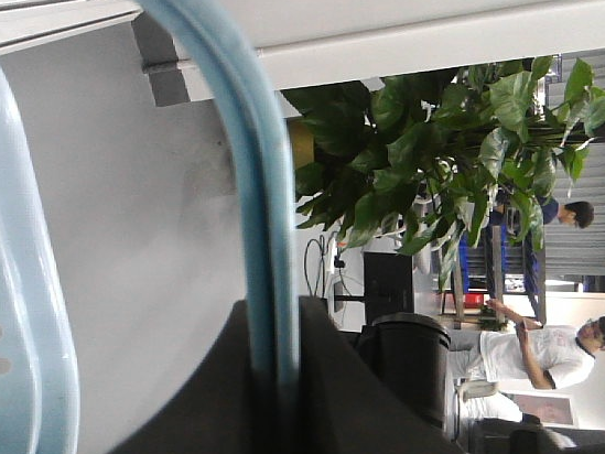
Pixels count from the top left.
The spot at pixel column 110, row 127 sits 1.37 meters from the camera.
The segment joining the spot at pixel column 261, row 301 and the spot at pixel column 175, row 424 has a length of 0.03 meters.
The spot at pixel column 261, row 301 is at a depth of 0.09 meters.
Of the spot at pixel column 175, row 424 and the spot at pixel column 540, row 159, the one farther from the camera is the spot at pixel column 540, row 159.
